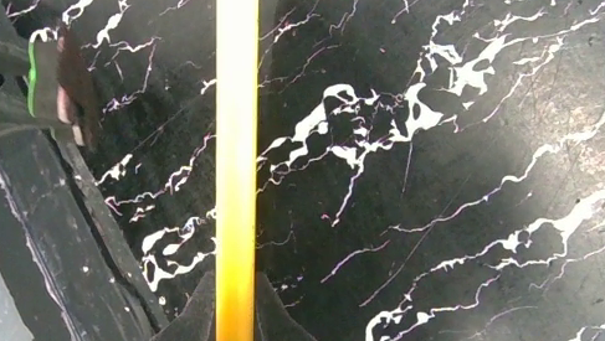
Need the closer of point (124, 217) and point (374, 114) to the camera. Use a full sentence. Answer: Checking point (124, 217) against point (374, 114), the one with less depth is point (374, 114).
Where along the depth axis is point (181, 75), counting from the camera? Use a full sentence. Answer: The distance from the camera to point (181, 75) comes out to 39.6 cm.
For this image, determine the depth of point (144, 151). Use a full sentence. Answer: Point (144, 151) appears at a camera distance of 41.0 cm.
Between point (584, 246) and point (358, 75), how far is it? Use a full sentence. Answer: The real-world distance between point (358, 75) and point (584, 246) is approximately 16.1 cm.
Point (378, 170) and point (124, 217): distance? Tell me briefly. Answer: Straight-line distance, point (378, 170) to point (124, 217): 20.6 cm.
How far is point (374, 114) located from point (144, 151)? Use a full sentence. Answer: The distance from point (374, 114) to point (144, 151) is 18.0 cm.
